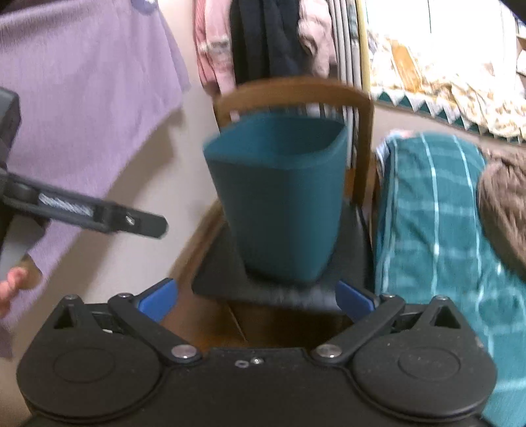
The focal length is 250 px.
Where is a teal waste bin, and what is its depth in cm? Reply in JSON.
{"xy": [276, 168], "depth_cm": 30.9}
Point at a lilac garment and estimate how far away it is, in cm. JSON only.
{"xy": [97, 71], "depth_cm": 44.9}
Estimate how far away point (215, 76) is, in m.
1.070
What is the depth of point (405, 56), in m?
1.190
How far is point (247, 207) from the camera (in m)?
0.396
